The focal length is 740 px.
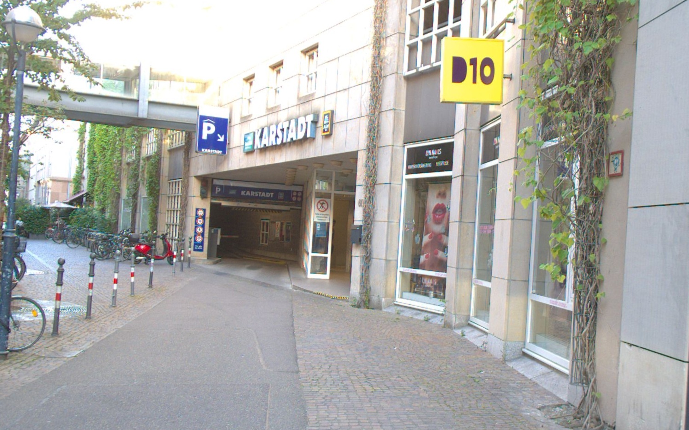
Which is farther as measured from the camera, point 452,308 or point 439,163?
point 439,163

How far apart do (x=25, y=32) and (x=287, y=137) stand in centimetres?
1143

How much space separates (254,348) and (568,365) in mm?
3980

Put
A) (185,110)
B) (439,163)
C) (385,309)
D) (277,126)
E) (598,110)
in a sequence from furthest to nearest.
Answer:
1. (185,110)
2. (277,126)
3. (385,309)
4. (439,163)
5. (598,110)

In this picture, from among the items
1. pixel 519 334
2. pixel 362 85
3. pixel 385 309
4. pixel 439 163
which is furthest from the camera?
pixel 362 85

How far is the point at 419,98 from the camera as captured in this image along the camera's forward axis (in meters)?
14.8

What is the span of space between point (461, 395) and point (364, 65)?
34.5 ft

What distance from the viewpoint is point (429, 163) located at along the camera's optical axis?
47.1ft

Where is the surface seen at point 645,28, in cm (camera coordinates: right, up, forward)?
(235, 139, 575)

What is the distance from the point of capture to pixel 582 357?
648 cm

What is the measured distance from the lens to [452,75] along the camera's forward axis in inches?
383

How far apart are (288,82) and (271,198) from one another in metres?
9.47

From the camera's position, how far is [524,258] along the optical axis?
942 cm

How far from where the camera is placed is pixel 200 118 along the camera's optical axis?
24.6m

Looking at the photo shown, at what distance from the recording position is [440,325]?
1258cm

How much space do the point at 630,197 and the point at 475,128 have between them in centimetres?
665

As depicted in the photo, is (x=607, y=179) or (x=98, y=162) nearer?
(x=607, y=179)

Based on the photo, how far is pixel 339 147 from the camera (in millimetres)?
17317

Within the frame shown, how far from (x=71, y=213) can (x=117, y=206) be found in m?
9.86

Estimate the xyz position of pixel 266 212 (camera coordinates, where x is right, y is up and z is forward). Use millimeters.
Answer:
(-3163, 120, 30357)

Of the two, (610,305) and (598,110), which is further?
(598,110)

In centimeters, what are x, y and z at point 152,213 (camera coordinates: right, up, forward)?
(-878, 4, 3417)

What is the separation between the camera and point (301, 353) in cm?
939
